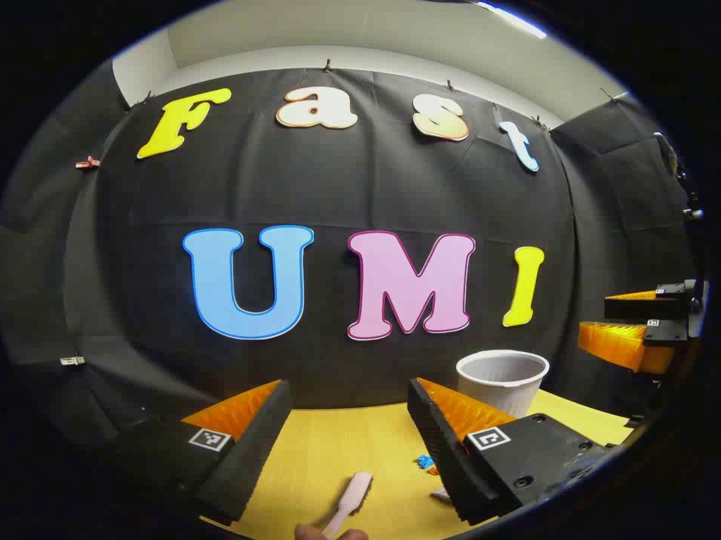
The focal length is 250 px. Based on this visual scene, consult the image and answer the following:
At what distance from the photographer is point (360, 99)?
1.974 feet

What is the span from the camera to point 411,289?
0.60 meters

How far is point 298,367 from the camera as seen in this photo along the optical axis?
57.3 cm

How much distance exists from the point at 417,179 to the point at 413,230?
169 mm

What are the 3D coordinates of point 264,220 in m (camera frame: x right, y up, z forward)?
(-0.230, 0.139, 0.537)

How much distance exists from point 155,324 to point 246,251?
377 millimetres

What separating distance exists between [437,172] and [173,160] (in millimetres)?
797

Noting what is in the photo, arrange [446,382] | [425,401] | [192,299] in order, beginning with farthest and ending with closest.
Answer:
[446,382]
[192,299]
[425,401]

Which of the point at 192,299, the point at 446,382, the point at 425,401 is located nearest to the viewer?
the point at 425,401

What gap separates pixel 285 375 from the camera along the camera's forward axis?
0.57 metres

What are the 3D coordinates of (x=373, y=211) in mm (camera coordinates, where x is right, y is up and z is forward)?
(34, 167, 584)

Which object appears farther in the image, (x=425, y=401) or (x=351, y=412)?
(x=351, y=412)

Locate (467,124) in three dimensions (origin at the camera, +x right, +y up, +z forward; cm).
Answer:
(41.1, 61.6, 67.3)

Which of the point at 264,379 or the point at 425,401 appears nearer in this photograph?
the point at 425,401

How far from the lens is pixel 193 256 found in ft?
1.62

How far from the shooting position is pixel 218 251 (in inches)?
19.91

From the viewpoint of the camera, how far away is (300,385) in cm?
57.9

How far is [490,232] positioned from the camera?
25.64 inches

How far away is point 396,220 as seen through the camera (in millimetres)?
593

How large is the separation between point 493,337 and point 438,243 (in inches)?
15.44

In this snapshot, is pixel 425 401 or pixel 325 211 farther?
pixel 325 211

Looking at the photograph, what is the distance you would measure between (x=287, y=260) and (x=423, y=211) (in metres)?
0.38

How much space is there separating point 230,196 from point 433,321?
65.2 cm
